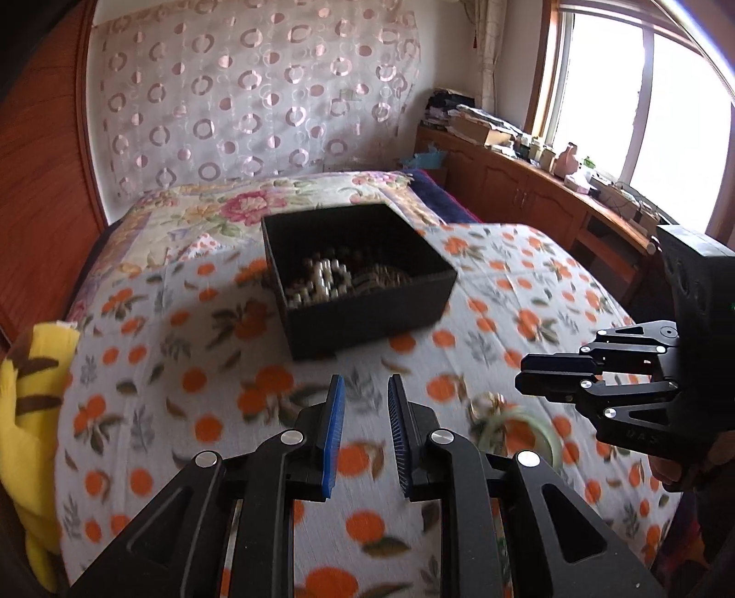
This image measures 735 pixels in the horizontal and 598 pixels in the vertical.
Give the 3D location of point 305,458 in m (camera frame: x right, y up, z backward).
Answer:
(-0.018, -0.042, -0.072)

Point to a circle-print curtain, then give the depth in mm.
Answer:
(257, 92), 1328 mm

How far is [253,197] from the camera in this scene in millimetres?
1024

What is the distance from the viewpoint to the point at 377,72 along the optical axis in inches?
57.90

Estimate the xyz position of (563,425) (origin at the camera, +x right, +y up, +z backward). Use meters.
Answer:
(0.159, -0.090, -0.175)

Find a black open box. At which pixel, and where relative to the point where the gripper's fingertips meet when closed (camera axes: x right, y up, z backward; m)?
(363, 295), offset (-0.002, 0.046, -0.045)

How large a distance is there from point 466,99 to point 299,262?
86.71 inches

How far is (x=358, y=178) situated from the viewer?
4.079ft

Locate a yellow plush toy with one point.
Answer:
(32,414)

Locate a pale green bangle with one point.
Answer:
(547, 435)

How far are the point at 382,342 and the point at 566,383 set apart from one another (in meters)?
0.140

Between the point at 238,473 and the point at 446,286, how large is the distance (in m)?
0.183

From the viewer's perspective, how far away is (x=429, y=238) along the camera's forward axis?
345mm

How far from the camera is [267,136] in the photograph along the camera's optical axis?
158.4 centimetres

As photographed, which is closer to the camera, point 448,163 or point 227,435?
point 227,435

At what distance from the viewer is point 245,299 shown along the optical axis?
0.240 metres

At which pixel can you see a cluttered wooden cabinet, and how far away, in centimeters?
(528, 184), 121.9 centimeters

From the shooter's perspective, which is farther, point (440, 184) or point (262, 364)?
point (440, 184)

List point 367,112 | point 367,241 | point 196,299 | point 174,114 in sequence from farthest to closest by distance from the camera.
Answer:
point 367,112 > point 174,114 > point 367,241 > point 196,299

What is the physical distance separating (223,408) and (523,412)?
21.8 centimetres

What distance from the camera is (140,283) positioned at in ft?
0.791

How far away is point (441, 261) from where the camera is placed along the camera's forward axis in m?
0.215
